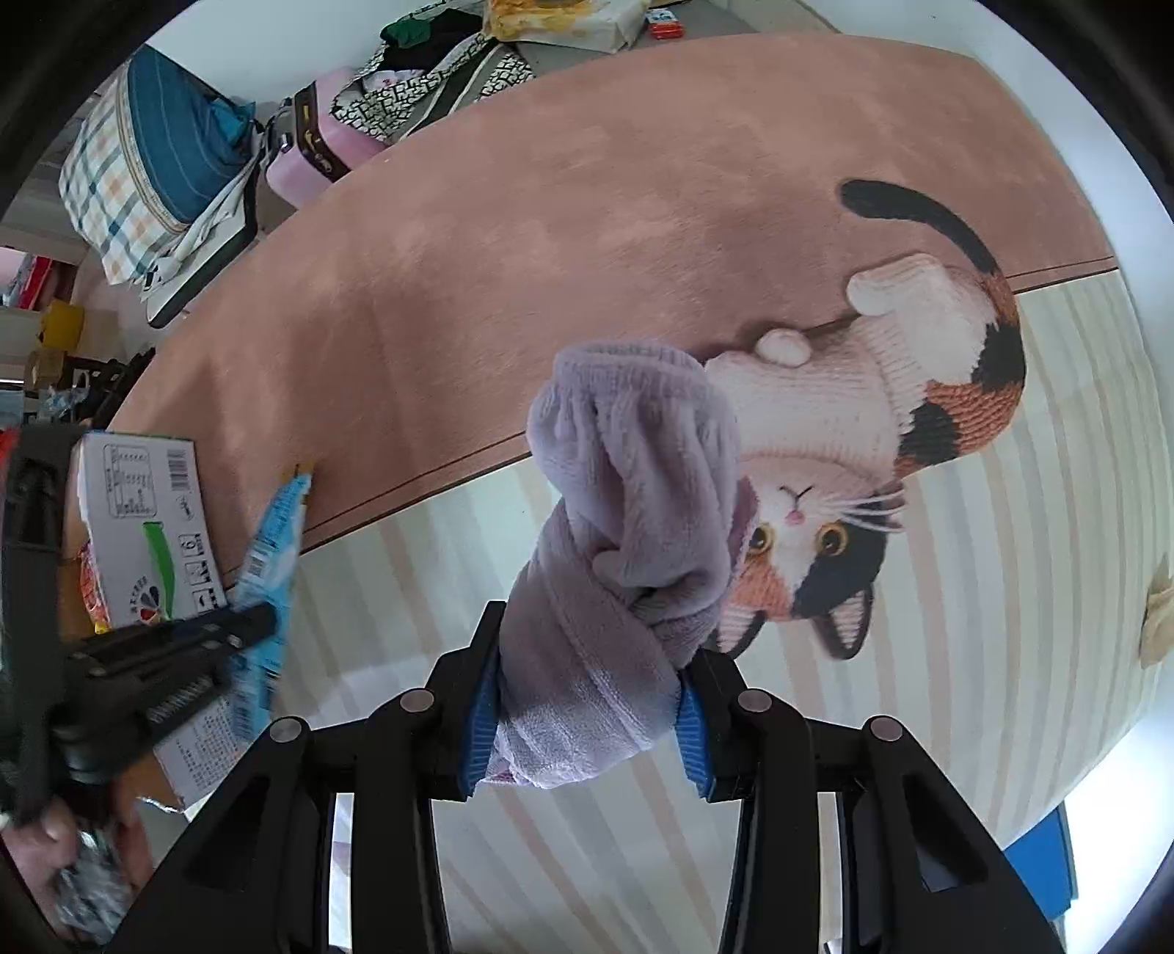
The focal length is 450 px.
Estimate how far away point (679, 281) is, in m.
0.193
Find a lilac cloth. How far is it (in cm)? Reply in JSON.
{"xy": [617, 597], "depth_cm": 8.4}
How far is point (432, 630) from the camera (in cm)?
22.0
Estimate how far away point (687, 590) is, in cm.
8.1
